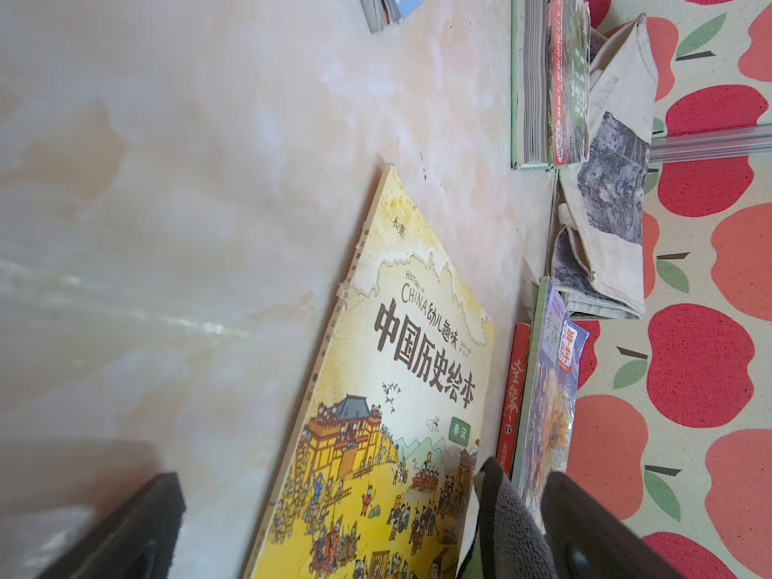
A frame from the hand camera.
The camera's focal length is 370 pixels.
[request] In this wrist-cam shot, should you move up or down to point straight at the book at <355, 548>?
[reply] down
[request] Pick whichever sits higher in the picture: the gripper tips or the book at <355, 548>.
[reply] the gripper tips
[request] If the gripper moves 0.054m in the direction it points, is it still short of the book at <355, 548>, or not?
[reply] no
